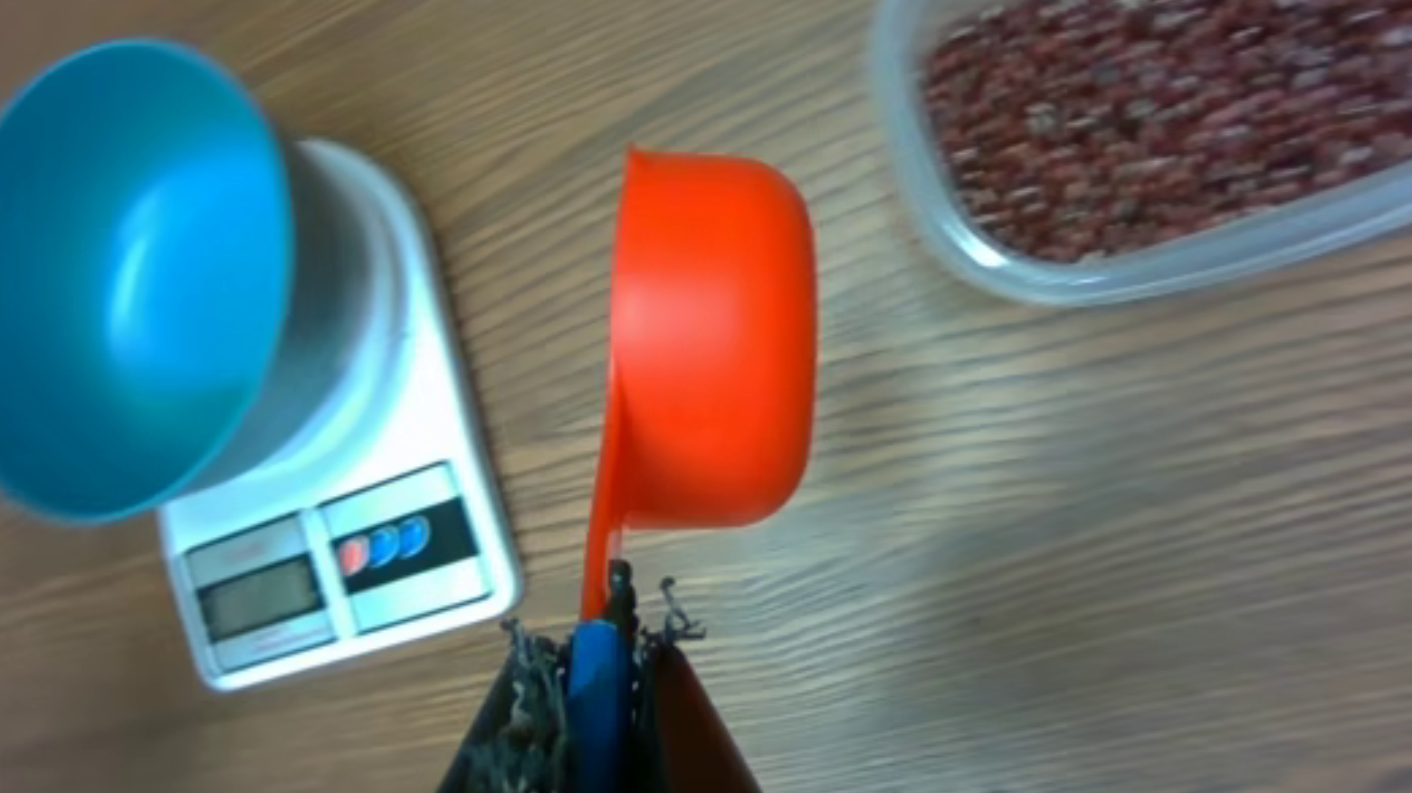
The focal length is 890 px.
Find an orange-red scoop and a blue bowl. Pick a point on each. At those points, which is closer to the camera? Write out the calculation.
Orange-red scoop: at (707, 425), depth ≈ 10.2 cm
Blue bowl: at (118, 243), depth ≈ 37.1 cm
Comparison: 10.2 < 37.1
Closer: orange-red scoop
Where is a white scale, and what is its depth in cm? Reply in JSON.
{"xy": [340, 555], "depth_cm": 35.4}
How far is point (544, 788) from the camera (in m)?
0.063
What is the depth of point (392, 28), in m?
0.397
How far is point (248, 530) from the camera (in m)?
0.367
